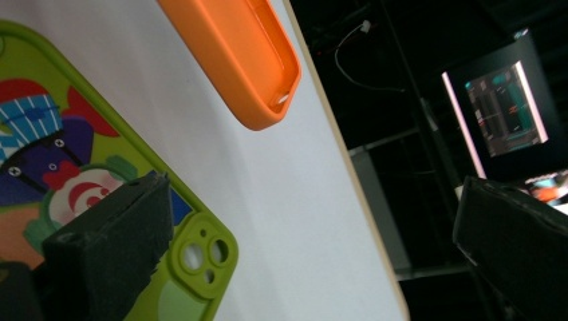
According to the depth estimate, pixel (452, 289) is 1.420 m from the camera.
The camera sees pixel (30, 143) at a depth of 0.105 m.
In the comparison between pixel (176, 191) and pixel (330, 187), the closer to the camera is pixel (176, 191).
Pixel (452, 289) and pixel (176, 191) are 1.664 m apart.
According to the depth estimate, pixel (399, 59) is 0.998 m from the camera.
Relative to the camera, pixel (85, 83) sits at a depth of 0.127 m.
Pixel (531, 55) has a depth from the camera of 1.102 m.
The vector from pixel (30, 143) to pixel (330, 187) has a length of 0.284 m.
